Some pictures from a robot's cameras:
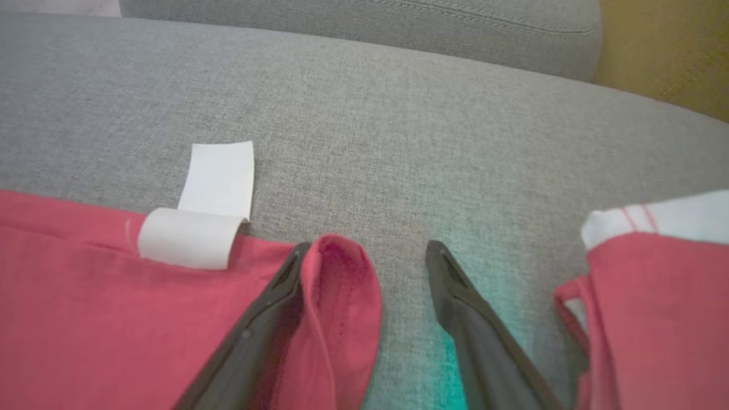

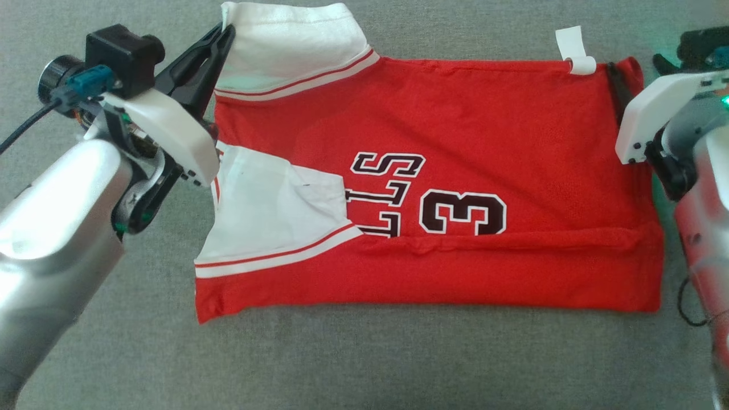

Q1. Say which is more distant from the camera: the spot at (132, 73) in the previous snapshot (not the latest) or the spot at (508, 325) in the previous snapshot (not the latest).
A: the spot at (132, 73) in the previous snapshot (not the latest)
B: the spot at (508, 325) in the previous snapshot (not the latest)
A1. A

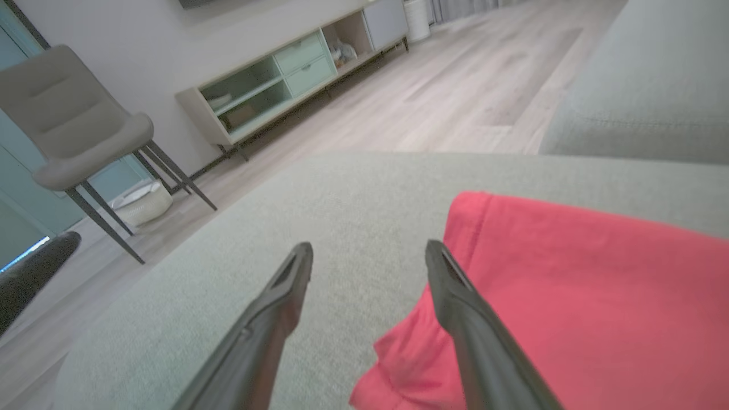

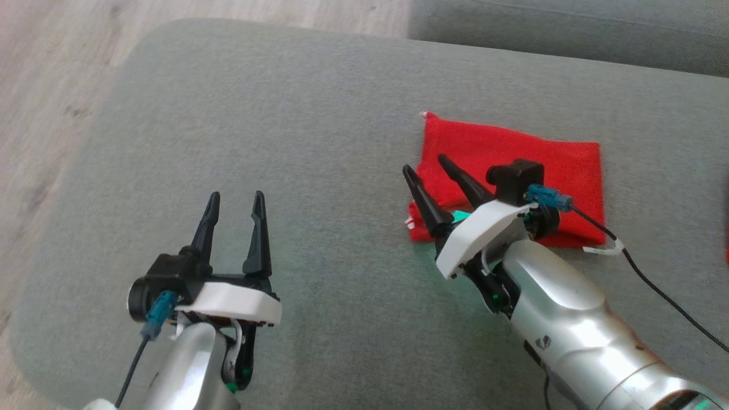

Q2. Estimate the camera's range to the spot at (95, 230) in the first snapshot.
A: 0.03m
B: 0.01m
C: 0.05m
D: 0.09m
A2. D

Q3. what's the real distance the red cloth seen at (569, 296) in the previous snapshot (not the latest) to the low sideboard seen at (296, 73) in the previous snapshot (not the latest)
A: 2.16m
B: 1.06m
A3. A

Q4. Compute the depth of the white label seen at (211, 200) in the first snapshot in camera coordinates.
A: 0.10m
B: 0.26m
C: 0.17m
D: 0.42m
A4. A

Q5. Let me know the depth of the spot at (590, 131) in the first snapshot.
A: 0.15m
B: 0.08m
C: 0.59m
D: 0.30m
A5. A

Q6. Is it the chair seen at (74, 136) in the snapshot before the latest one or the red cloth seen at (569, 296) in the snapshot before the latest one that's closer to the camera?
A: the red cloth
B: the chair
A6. A

